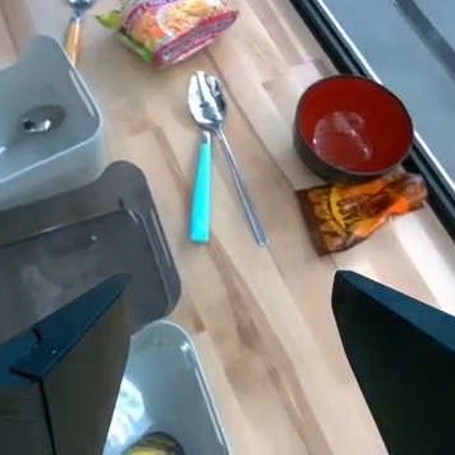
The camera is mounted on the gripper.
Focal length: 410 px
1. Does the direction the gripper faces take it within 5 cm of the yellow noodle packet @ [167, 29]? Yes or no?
no
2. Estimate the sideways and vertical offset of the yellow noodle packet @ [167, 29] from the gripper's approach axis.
Left by 0.048 m; up by 0.096 m.
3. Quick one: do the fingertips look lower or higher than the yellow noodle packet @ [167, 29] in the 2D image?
Lower.
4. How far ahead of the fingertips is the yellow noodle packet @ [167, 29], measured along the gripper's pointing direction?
Approximately 0.388 m.
